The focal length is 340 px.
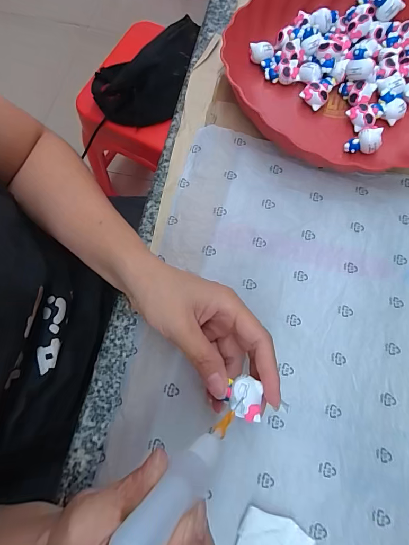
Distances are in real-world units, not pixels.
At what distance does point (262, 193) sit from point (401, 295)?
15.0 centimetres

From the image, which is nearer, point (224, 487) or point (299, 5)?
point (224, 487)

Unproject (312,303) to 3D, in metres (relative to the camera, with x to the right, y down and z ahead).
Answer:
(0.093, 0.021, 0.298)

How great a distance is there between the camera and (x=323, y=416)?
0.283m

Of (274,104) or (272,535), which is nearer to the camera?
(272,535)

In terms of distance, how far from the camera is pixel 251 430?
0.284m

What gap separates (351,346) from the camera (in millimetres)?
293

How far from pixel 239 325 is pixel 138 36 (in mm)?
739

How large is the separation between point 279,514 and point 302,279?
0.551ft

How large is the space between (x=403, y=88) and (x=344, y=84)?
0.060 metres

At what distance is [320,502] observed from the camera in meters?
0.274

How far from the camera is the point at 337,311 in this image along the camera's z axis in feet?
0.974

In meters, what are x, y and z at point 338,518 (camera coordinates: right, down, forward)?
(0.095, 0.167, 0.273)

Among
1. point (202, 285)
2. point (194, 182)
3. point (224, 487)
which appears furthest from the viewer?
point (194, 182)

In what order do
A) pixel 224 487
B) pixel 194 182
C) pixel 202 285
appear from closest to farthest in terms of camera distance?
pixel 202 285
pixel 224 487
pixel 194 182

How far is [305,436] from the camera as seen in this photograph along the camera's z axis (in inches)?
11.02

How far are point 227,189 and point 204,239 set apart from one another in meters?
0.054

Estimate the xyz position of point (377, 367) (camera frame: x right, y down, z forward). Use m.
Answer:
(0.141, 0.072, 0.293)

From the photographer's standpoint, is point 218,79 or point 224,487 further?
point 218,79

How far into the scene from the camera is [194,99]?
0.340 meters

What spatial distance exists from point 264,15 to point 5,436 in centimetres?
46.3

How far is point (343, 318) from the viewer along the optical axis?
29.6cm

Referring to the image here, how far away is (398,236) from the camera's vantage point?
30.9cm
